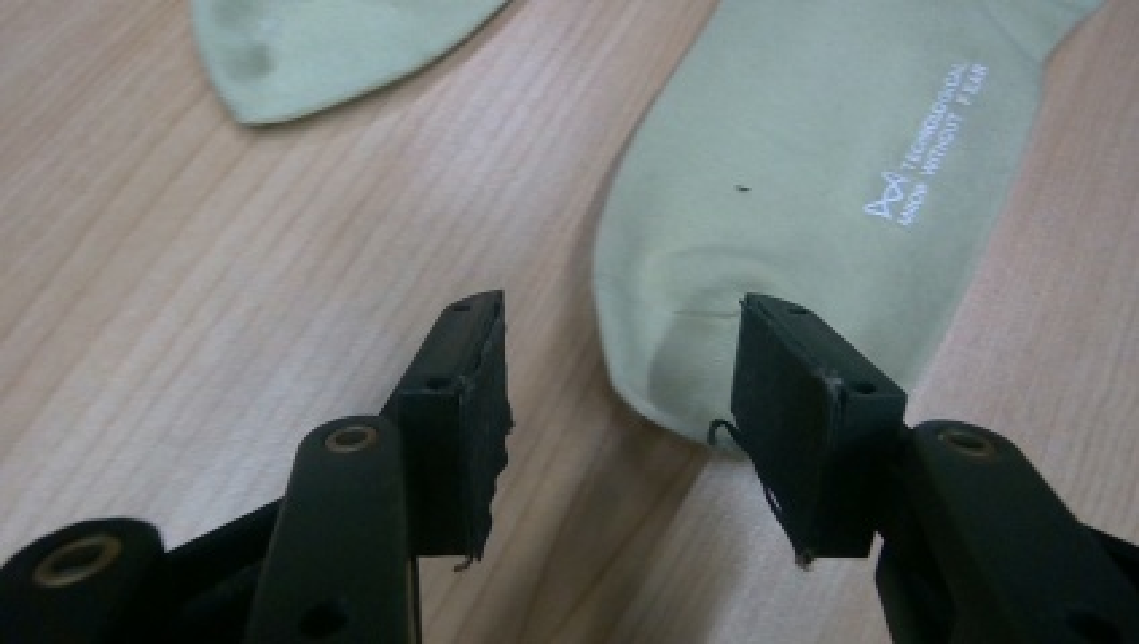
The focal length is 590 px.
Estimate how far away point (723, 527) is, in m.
0.12
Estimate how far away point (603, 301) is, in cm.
12.3
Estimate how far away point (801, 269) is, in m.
0.13
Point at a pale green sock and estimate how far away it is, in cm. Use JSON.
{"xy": [817, 173], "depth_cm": 13.3}
